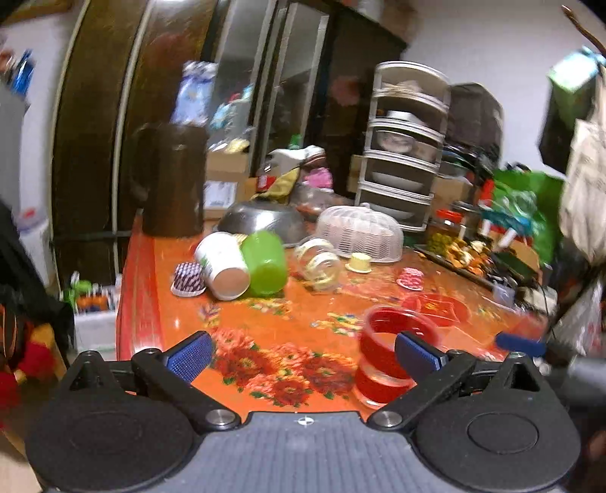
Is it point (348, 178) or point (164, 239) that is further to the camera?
point (348, 178)

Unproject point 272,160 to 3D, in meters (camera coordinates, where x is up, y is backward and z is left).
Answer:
(0.337, -0.829, 0.093)

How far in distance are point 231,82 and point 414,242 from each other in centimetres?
101.0

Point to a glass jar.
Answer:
(320, 261)

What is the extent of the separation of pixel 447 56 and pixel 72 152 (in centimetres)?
201.6

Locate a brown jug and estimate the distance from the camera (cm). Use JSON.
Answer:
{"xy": [170, 180], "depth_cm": 52.7}

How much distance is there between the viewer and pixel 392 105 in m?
0.680

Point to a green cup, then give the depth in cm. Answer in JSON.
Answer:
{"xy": [264, 261], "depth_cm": 37.1}

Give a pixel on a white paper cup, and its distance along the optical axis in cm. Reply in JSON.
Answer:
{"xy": [224, 265], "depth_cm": 34.0}

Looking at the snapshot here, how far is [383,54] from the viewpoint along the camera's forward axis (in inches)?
52.11

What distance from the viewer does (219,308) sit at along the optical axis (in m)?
0.343

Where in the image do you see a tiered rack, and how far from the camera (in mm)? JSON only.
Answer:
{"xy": [405, 151], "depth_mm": 699}

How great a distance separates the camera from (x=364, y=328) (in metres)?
0.214

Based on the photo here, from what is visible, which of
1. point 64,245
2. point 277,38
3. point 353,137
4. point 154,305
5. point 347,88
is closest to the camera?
point 154,305

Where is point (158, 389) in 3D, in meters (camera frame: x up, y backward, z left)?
(-0.036, -0.071, 0.043)

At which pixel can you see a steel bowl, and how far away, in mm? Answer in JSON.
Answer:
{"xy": [261, 222], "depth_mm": 614}

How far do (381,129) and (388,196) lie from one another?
7.69 inches

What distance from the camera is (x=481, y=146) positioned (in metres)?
0.945

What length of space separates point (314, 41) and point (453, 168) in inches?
37.30

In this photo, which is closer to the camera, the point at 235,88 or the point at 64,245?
the point at 64,245

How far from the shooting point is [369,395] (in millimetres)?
220

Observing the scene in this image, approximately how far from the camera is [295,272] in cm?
48.8

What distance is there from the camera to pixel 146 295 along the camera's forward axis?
13.19 inches
